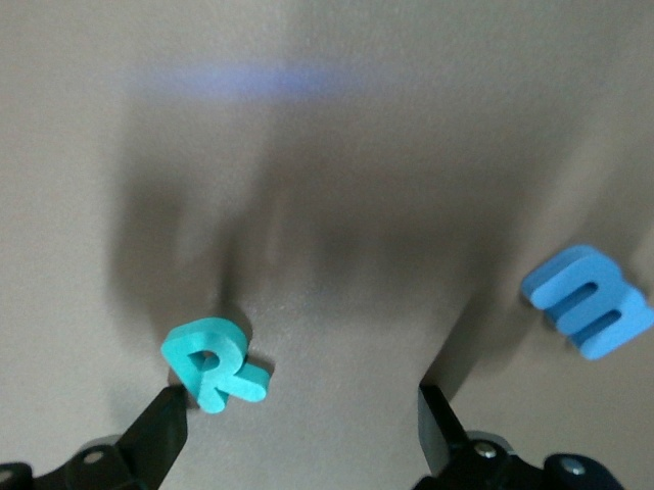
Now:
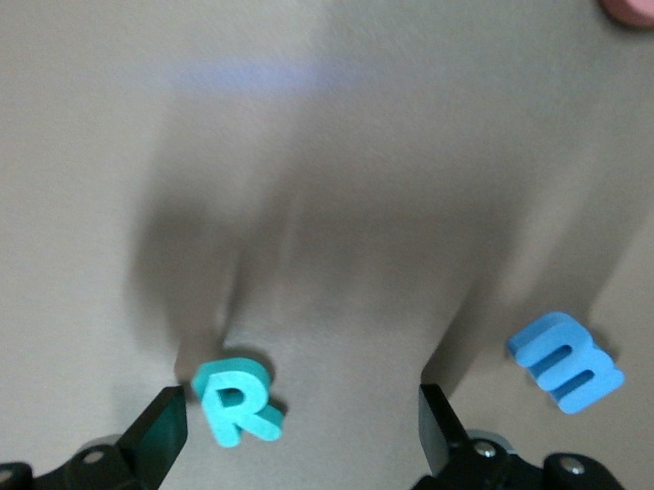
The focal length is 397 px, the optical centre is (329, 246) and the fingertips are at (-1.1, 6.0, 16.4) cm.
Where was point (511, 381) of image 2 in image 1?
[527, 326]
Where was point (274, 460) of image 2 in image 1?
[268, 419]
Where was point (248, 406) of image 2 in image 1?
[225, 367]
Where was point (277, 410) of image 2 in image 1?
[260, 369]
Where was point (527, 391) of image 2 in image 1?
[545, 336]
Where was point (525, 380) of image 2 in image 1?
[543, 324]
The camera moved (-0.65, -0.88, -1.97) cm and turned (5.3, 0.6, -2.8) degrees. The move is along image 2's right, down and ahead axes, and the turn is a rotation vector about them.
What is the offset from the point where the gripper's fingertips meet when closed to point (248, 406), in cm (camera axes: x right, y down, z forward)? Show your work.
Same point in image 1: (225, 367)
Lens distortion: small
Without the rotation = (225, 367) rotated by (-5.3, -0.6, 2.8) degrees = (210, 403)
Parallax in x = 210 - 248 = -38 px
Pixels from centre = 210 - 329 = -119 px
Depth = (focal length * move right - pixels from centre * move ahead) / parallax = (397 * (-0.65) - (-119) * (-1.97)) / (-38) = (-258.05 - 234.43) / (-38) = -492.48 / (-38) = 13.0 cm
Right of the camera = (x - centre x) * depth / focal length = (248 - 329) * 13.0 / 397 = -2.7 cm
Down from the camera = (y - centre y) * depth / focal length = (406 - 246) * 13.0 / 397 = 5.2 cm
From the fingertips = (right, down, depth) - fingertips = (-2.7, 5.2, 13.0) - (-1.1, 6.0, 16.4) = (-1.6, -0.8, -3.4) cm
If I closed now, would that point be between the fingertips? maybe
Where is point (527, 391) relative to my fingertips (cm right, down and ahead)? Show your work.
Same point in image 1: (545, 336)
Lens distortion: small, but the parallax is too slight for a reliable depth
Depth ≈ 14.6 cm
Right of the camera = (x - centre x) * depth / focal length = (527 - 329) * 14.6 / 397 = 7.3 cm
Down from the camera = (y - centre y) * depth / focal length = (391 - 246) * 14.6 / 397 = 5.3 cm
From the fingertips = (right, down, depth) - fingertips = (7.3, 5.3, 14.6) - (-1.1, 6.0, 16.4) = (8.4, -0.7, -1.8) cm
If I closed now, would that point be between the fingertips? no
